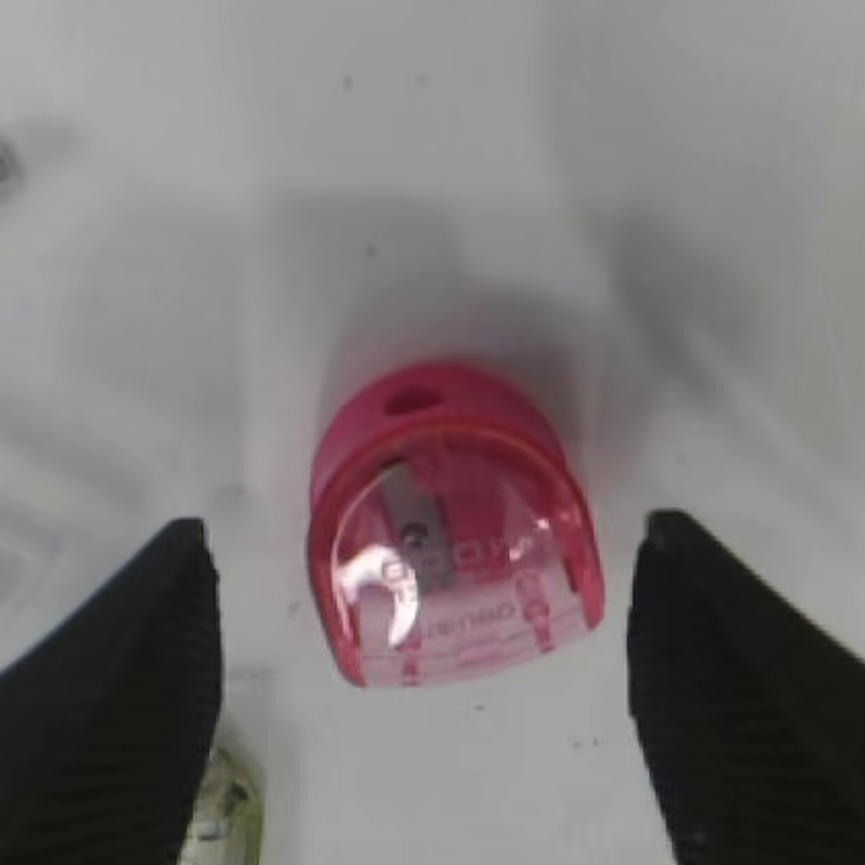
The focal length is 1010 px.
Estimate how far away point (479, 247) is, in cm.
12.9
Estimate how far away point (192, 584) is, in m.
0.10
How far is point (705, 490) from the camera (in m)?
0.14
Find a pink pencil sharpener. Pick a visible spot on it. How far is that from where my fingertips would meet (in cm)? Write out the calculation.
Where the fingertips would meet: pixel (421, 544), depth ~ 12.1 cm
Pink pencil sharpener: pixel (453, 537), depth ~ 12.4 cm
Forward = object depth - fingertip depth = 12.4 - 12.1 = 0.3 cm
Right of the fingertips ~ 0.4 cm
Down from the fingertips ~ 0.0 cm
Total distance = sqrt(forward**2 + right**2 + down**2) = sqrt(0.3**2 + 0.4**2 + 0.0**2) = 0.5 cm
